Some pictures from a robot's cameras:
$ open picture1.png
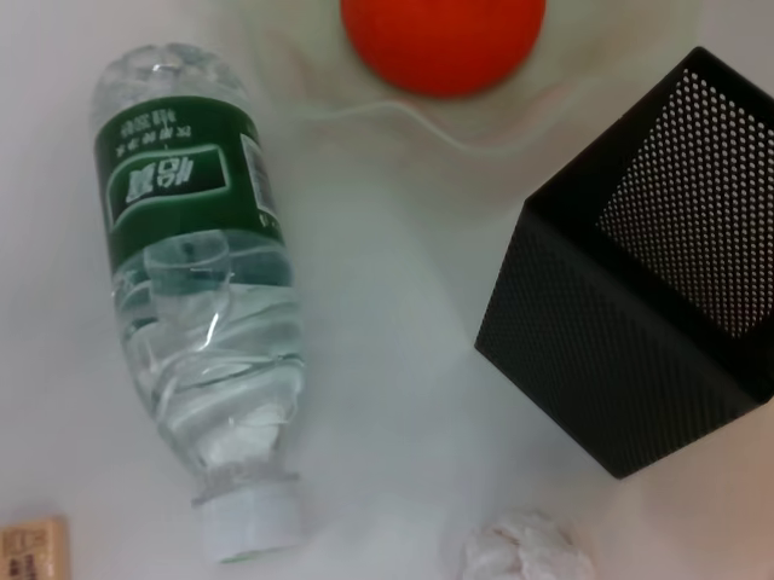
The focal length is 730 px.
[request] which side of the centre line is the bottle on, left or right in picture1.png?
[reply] Left.
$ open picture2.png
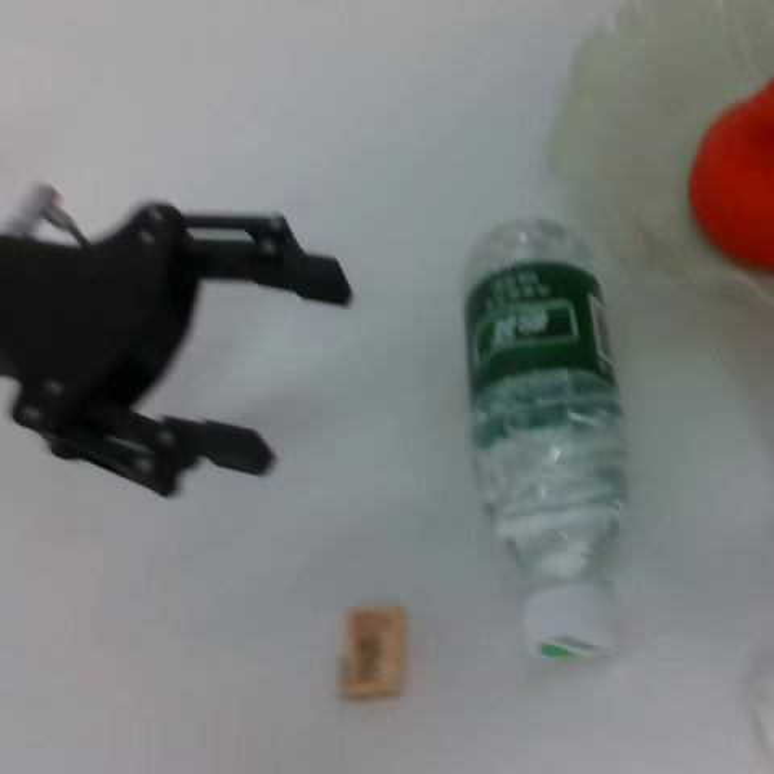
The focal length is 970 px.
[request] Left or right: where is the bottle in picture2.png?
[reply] Right.
